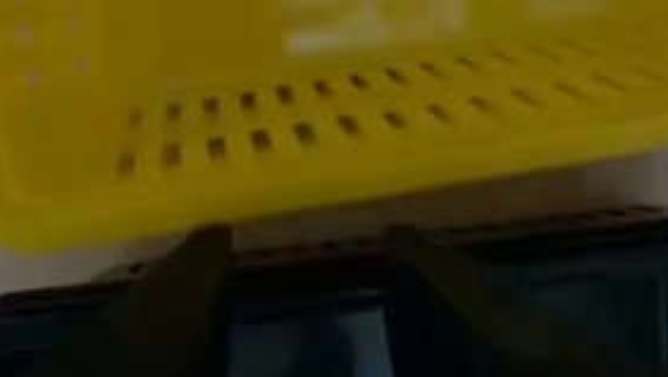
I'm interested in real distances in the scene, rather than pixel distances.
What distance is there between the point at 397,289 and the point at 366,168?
18mm

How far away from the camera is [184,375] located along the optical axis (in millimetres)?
66

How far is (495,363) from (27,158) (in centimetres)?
7.0

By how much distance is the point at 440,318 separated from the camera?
8.6 centimetres

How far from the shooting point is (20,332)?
4.50 inches

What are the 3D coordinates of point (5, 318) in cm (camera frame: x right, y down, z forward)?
(-5.1, 2.0, 11.6)

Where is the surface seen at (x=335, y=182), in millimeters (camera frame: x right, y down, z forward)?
(0, -1, 110)

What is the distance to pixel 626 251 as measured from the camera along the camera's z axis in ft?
0.41

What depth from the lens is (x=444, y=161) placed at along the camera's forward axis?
111 millimetres

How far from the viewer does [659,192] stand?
0.36 metres

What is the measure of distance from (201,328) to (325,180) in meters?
0.04

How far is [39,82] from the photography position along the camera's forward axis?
117 millimetres

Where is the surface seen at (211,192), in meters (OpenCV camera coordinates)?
(-0.018, 0.000, 0.110)

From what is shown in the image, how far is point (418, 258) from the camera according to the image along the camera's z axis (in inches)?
3.77

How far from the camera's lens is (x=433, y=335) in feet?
0.29
